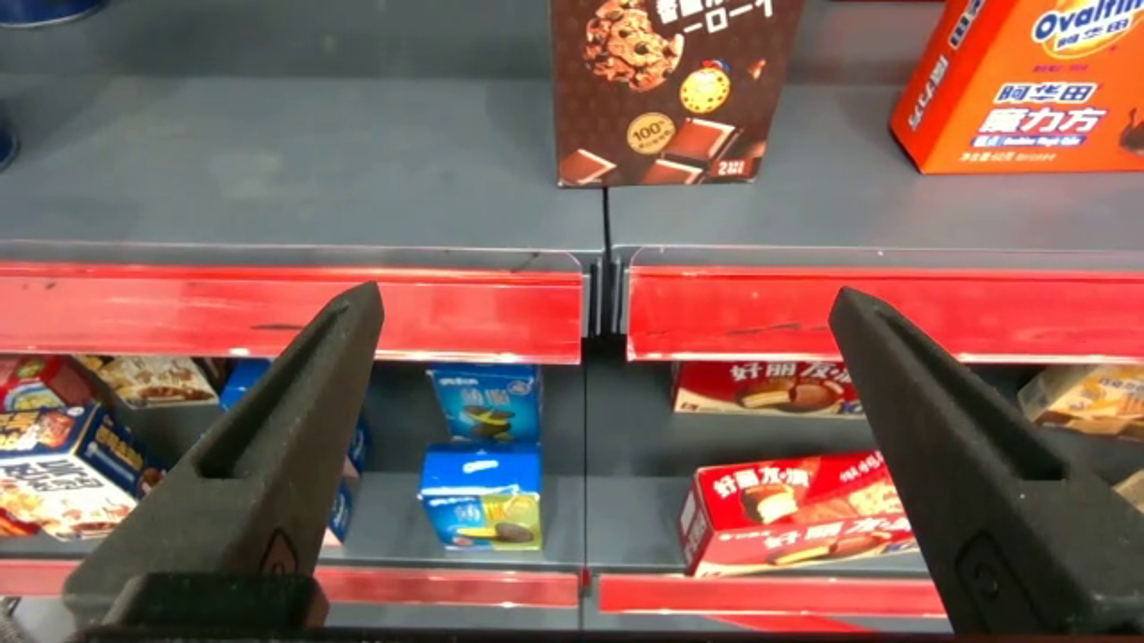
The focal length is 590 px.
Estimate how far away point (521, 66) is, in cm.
33.8
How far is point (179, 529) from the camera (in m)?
0.068
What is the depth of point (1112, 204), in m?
0.247
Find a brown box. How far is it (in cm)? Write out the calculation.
Pixel: (669, 63)
Edges: (556, 93), (778, 93)
Size in pixels = 778 - 556 = 222 px
Real size: about 8.7 cm
Distance from the camera = focal length * real size / size in pixels = 590 * 8.7 / 222 = 23.1 cm
